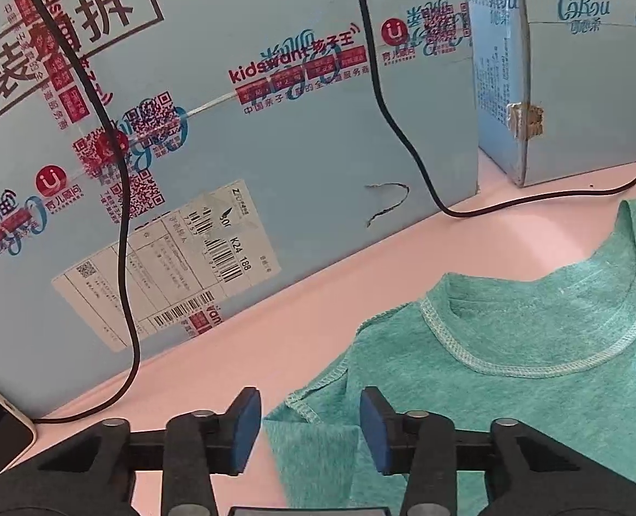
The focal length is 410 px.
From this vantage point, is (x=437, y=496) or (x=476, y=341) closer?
(x=437, y=496)

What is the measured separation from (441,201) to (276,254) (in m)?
0.13

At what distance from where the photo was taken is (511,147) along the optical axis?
0.948 ft

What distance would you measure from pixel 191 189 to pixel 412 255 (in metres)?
0.15

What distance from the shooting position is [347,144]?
23.6 centimetres

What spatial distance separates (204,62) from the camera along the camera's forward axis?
0.18 metres

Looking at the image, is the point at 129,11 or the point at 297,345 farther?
the point at 297,345

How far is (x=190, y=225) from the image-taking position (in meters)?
0.23

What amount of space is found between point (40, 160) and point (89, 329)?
4.56 inches

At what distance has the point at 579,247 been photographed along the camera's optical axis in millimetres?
248

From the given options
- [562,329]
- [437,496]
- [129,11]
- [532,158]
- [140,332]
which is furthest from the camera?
[532,158]

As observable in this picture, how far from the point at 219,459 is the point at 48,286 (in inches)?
7.07

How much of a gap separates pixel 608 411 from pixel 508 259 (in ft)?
0.40

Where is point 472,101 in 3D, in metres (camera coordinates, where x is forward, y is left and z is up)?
(0.250, -0.105, 0.108)

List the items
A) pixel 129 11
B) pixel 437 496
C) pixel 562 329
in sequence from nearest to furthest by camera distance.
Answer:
pixel 437 496 → pixel 129 11 → pixel 562 329

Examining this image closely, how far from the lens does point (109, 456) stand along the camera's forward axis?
0.07m

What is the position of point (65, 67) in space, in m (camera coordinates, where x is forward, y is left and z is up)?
(0.148, 0.115, 0.092)

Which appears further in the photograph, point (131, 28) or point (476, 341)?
point (476, 341)

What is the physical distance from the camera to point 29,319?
0.20m

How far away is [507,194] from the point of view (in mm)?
301

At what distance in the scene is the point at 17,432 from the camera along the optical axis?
221 millimetres

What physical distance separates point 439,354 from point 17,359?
26.8cm

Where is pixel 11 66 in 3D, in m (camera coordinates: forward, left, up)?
(0.133, 0.139, 0.094)
